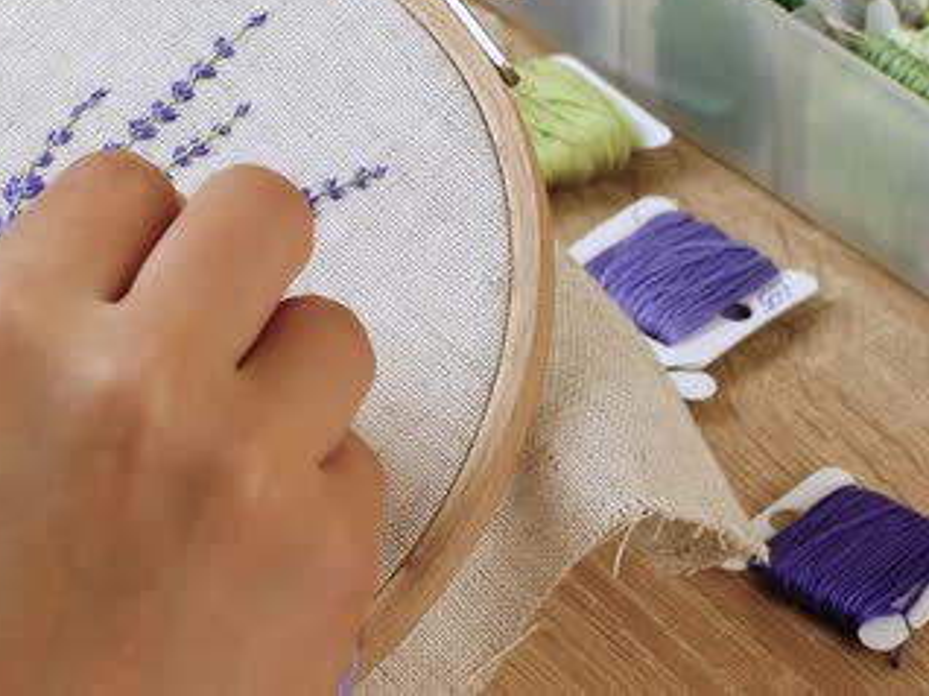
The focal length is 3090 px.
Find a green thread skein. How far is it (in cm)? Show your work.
Position in the image: (571, 124)
Opposite edges: (521, 62), (609, 171)
Span in pixels = sqrt((609 - 521)^2 + (171 - 62)^2) = 140 px
Physical span: about 2.6 cm
Depth = focal length * physical span / span in pixels = 3090 * 2.6 / 140 = 57.4 cm
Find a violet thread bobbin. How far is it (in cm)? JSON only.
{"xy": [863, 560], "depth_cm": 50.0}
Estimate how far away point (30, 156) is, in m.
0.45
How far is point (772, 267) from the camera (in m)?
0.56
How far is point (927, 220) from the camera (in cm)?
55.3
